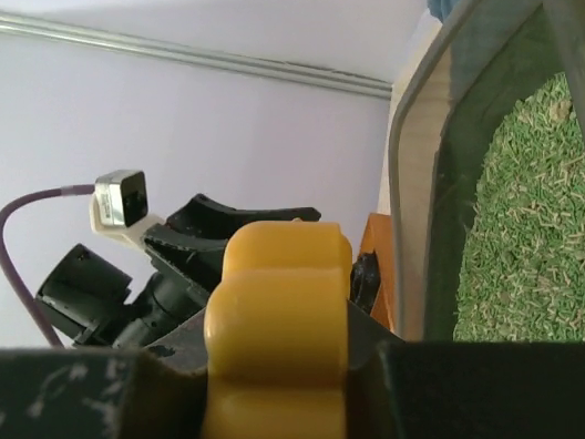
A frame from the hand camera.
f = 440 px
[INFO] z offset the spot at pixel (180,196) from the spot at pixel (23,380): 87.0 cm
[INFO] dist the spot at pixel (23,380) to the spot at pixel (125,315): 37.3 cm
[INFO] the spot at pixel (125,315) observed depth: 38.0 cm
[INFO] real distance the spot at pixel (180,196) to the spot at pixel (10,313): 39.3 cm
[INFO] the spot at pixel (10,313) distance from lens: 84.7 cm
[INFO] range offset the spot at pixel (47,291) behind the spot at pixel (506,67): 6.1 cm
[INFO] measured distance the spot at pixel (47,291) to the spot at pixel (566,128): 41.3 cm
